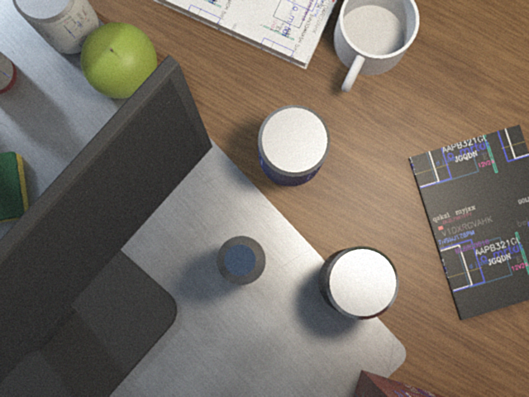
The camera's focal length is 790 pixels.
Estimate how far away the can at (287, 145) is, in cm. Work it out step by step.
Real size ≈ 7.1 cm
Edges: (259, 145), (329, 145)
Size in the image = 329 - 259 = 70 px
Distance = focal length * real size / size in the image = 790 * 7.1 / 70 = 80.1 cm
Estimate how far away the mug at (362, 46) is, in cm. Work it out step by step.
Real size ≈ 8.5 cm
Edges: (335, 46), (408, 46)
Size in the image = 408 - 335 = 73 px
Distance = focal length * real size / size in the image = 790 * 8.5 / 73 = 92.0 cm
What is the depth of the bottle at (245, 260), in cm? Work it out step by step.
Real size ≈ 4.9 cm
Edges: (216, 260), (265, 260)
Size in the image = 265 - 216 = 49 px
Distance = focal length * real size / size in the image = 790 * 4.9 / 49 = 79.0 cm
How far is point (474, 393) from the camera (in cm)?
89.1
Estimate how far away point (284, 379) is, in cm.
89.2
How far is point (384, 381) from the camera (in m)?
0.837
